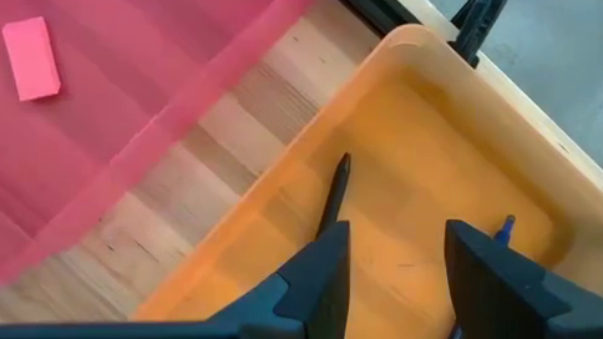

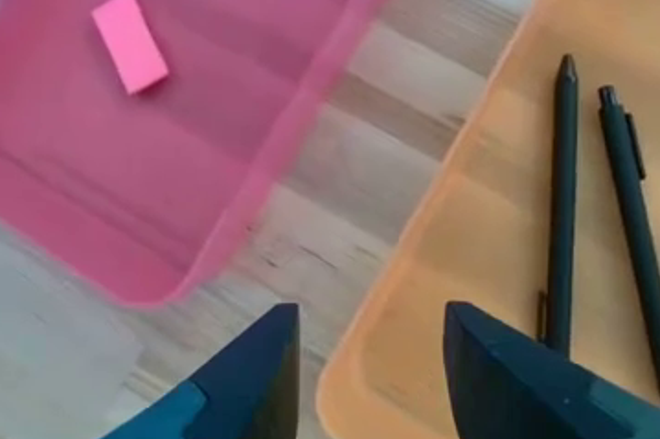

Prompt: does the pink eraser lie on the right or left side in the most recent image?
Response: left

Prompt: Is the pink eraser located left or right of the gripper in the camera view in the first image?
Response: left

